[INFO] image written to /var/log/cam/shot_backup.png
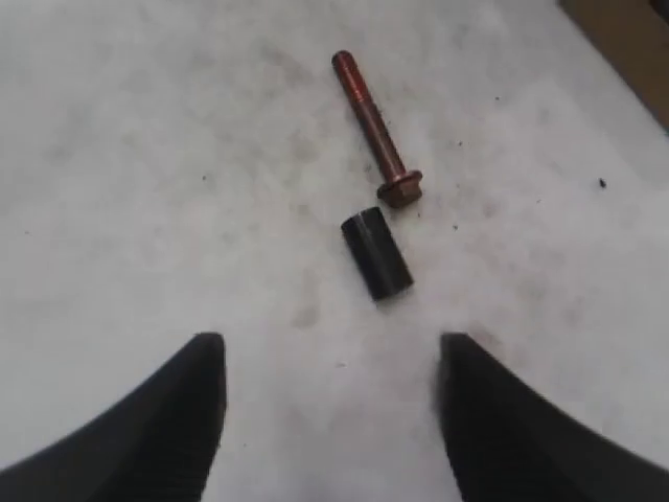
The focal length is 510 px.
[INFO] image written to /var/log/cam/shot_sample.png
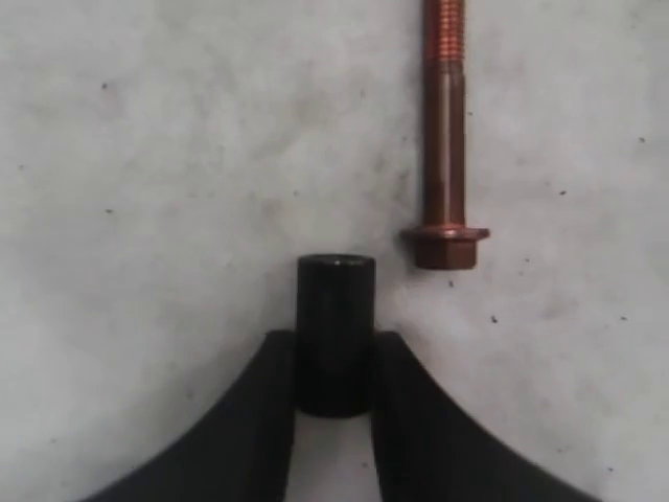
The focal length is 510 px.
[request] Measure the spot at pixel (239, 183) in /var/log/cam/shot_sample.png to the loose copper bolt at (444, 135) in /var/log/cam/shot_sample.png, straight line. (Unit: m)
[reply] approx. 0.050 metres
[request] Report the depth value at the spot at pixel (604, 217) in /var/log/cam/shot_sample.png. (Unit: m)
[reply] approx. 0.148 metres
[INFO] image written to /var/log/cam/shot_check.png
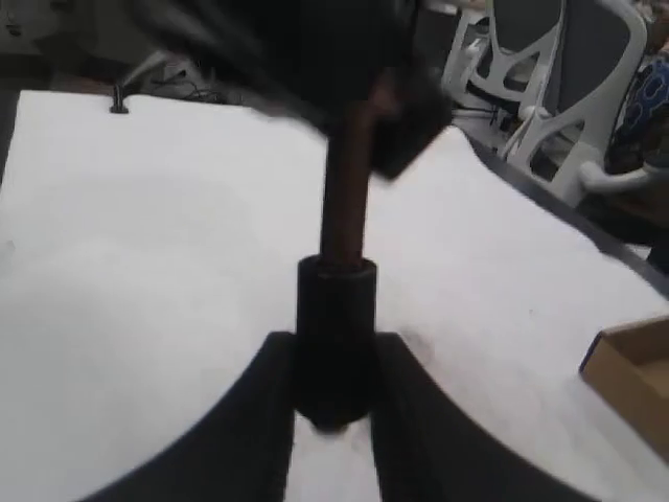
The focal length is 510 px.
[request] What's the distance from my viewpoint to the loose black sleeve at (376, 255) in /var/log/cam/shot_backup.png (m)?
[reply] approx. 0.212 metres
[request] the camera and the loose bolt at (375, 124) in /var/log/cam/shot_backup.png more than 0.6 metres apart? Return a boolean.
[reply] false
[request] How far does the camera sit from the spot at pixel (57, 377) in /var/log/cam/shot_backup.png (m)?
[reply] approx. 0.196 metres
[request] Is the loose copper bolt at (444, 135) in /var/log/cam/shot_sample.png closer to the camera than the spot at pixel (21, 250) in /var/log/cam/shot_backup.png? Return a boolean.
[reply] true
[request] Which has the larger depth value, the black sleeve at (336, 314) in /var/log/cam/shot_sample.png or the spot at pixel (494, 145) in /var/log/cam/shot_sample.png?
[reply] the spot at pixel (494, 145) in /var/log/cam/shot_sample.png
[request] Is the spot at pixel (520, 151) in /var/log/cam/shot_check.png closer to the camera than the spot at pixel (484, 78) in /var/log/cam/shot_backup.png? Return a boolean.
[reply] false
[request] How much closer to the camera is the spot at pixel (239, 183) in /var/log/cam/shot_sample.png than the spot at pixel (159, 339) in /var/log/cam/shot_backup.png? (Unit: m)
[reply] 0.082 metres
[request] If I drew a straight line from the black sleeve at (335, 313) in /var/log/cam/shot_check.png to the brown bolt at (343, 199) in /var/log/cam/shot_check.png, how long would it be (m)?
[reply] approx. 0.024 metres
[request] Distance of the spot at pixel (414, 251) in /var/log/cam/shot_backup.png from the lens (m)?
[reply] approx. 0.228 metres
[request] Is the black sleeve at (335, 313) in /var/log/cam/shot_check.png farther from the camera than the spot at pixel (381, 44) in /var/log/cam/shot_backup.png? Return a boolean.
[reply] false
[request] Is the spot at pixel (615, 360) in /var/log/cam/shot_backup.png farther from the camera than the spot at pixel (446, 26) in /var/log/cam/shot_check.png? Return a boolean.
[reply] false
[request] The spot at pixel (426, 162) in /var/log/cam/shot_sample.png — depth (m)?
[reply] approx. 0.125 metres
